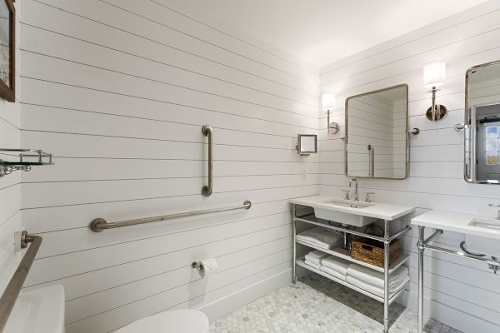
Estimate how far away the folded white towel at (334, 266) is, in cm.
211.3
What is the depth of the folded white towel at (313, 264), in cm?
224.6
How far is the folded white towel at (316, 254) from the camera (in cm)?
230.1
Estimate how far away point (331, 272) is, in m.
2.086
